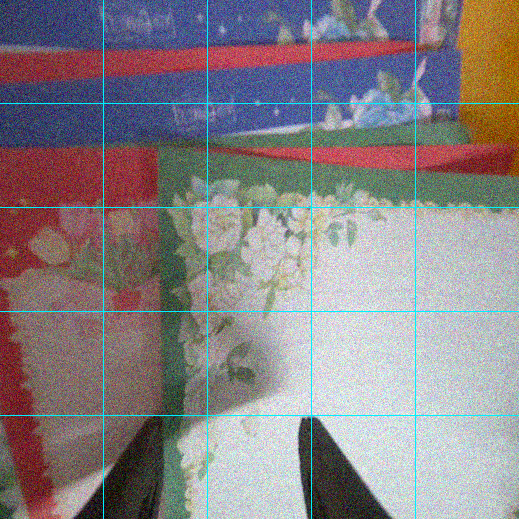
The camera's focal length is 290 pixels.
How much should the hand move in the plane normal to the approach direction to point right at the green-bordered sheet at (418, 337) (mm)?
right: 69 mm and up: 17 mm

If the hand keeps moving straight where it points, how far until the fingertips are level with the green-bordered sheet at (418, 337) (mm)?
22 mm

